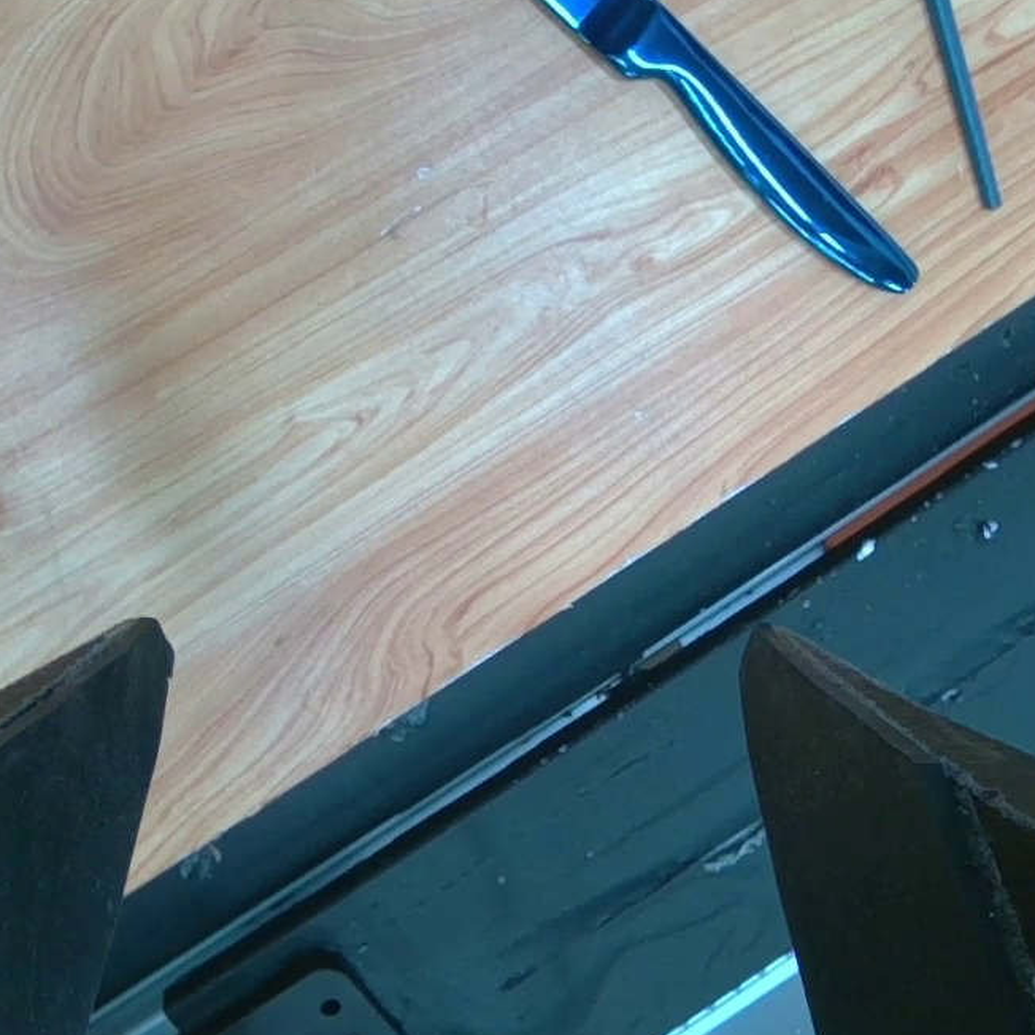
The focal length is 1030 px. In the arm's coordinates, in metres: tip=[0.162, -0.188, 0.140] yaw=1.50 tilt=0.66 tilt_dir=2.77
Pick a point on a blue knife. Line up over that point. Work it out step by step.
Blue knife: at (604, 5)
Spot straight below the gripper: (347, 468)
Offset right in the image ≈ 0.065 m
Offset up in the image ≈ 0.116 m
Image right, in the arm's axes = (cos(yaw), sin(yaw)) = (cos(1.50), sin(1.50)) = (0.071, 0.997)
Image up, in the arm's axes = (-sin(yaw), cos(yaw)) = (-0.997, 0.071)
Move = offset right * image right + offset up * image up = 0.065 * (0.071, 0.997) + 0.116 * (-0.997, 0.071) = (-0.111, 0.073) m
New position = tip + move = (0.162, -0.188) + (-0.111, 0.073) = (0.051, -0.115) m
Distance to move = sqrt((-0.111)^2 + 0.073^2) = 0.133 m
Lined up before moving (within 0.02 m)? 0.133 >= 0.02, so no
